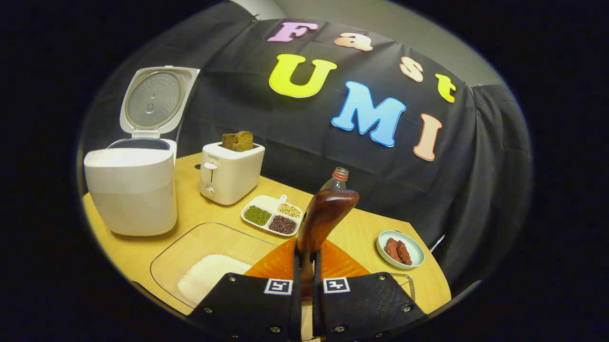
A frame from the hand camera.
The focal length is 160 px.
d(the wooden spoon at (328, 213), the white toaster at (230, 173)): 0.329 meters.
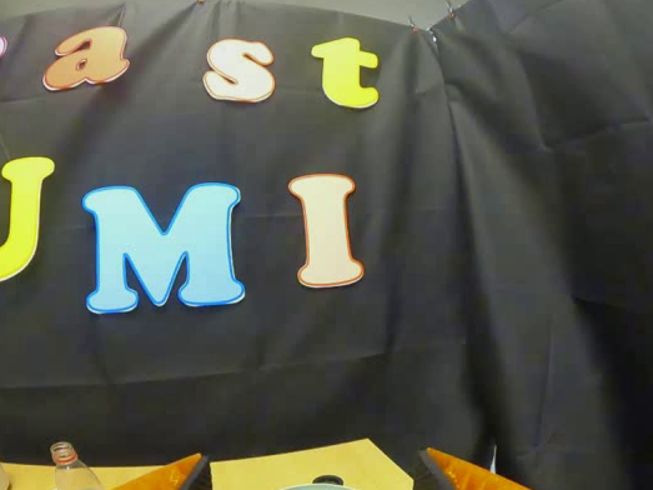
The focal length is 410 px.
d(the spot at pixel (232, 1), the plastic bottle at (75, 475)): 1.350 meters.
